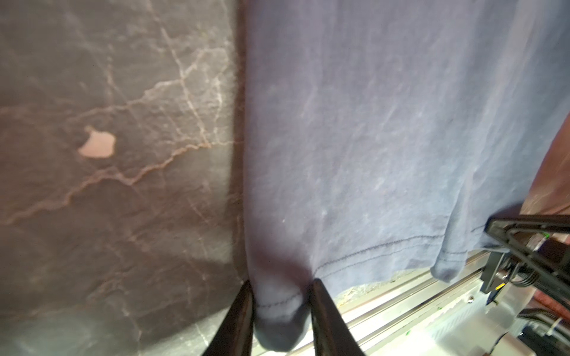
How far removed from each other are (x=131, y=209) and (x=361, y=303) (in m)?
0.155

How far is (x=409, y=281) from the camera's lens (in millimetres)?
169

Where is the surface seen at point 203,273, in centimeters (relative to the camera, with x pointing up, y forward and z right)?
(-3.8, 8.5, -3.4)

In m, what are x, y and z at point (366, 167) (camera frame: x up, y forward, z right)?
(0.004, 0.092, 0.038)

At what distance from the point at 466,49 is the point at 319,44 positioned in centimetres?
7.7

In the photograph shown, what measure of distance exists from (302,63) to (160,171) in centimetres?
5.8

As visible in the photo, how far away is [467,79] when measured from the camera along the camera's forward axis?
0.323 feet

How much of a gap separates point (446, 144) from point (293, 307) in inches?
4.41

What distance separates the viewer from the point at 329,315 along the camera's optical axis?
0.070 m

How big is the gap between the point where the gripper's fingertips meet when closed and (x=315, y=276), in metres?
0.022

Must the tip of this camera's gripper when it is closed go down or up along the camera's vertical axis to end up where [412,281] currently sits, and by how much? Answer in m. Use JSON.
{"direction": "down", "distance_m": 0.033}

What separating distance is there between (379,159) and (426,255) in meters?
0.097

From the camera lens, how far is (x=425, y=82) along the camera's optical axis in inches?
3.50

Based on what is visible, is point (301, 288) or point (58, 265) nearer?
point (58, 265)

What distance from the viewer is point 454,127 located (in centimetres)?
10.7

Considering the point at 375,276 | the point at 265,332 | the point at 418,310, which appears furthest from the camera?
the point at 418,310

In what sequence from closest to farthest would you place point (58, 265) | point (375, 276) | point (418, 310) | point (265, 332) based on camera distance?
1. point (58, 265)
2. point (265, 332)
3. point (375, 276)
4. point (418, 310)

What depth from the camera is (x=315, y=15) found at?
0.213ft

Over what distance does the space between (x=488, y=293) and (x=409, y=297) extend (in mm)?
229

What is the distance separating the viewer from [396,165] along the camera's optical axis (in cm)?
9.9

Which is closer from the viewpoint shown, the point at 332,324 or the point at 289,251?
the point at 332,324

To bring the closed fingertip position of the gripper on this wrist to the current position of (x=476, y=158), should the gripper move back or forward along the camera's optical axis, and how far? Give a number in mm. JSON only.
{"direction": "forward", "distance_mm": 31}

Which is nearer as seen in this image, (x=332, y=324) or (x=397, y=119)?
(x=332, y=324)

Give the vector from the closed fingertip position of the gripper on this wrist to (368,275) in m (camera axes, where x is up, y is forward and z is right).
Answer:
(-0.005, 0.028, 0.053)

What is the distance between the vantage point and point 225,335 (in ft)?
0.208

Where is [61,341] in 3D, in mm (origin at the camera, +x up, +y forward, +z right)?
(-53, 69, -77)

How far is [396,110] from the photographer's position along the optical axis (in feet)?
0.287
